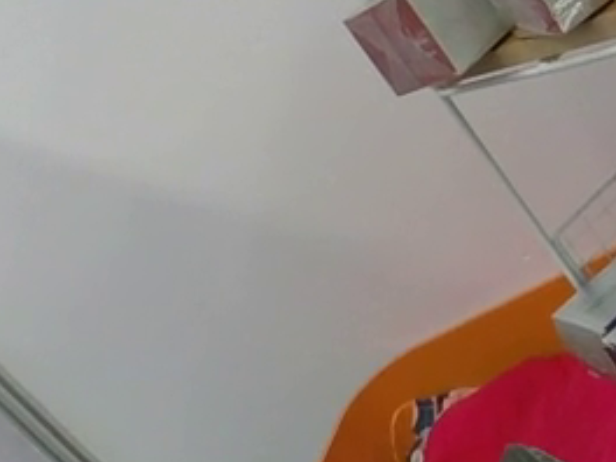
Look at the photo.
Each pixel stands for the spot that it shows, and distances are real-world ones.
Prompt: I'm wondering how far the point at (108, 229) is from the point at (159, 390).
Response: 20.1 centimetres

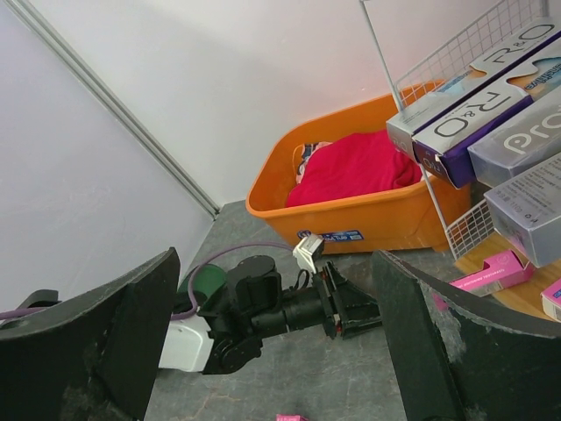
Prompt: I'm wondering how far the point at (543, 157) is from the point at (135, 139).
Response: 94.7 centimetres

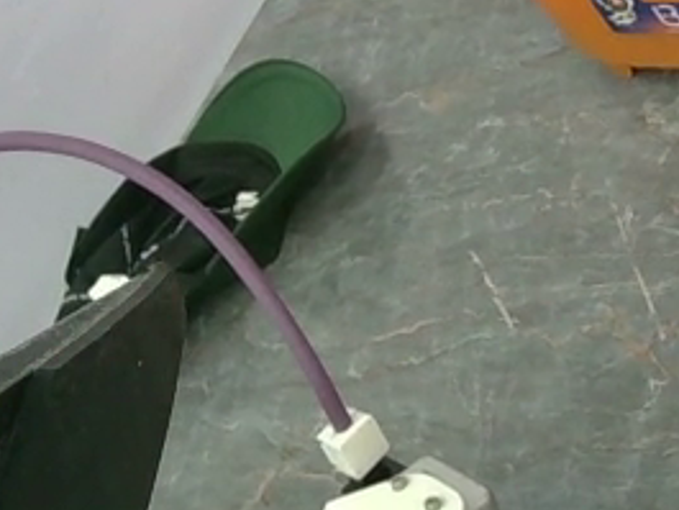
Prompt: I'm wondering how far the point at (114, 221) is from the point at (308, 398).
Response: 25.0 centimetres

